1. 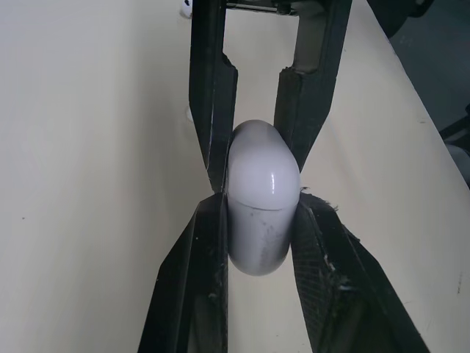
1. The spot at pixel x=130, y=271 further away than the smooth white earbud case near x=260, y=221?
Yep.
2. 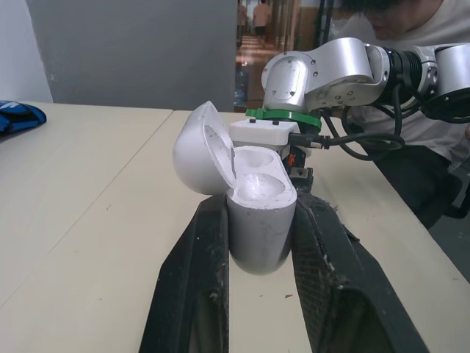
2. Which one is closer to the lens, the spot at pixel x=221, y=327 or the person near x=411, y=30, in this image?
The spot at pixel x=221, y=327.
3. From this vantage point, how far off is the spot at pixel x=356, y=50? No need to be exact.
26 cm.
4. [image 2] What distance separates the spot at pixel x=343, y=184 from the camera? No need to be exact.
39 cm.
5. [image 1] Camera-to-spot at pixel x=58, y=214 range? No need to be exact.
18 cm.
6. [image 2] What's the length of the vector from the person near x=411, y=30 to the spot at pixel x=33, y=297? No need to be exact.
93 cm.
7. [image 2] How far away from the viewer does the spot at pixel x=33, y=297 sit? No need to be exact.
22 cm.
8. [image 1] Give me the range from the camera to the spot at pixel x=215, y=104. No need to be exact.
9 cm.
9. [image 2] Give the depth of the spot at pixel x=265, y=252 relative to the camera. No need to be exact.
8 cm.
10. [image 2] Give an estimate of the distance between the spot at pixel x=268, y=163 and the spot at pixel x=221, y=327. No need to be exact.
6 cm.
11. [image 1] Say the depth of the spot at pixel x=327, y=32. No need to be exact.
9 cm.
